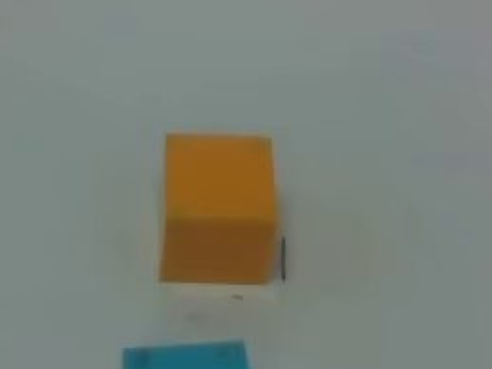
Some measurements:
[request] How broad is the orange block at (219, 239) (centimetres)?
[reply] Close to 3.9cm.
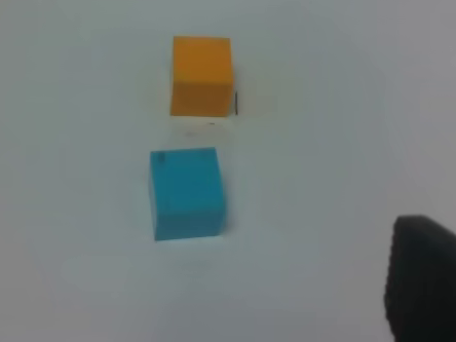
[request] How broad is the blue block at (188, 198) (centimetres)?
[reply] Close to 4.2cm.
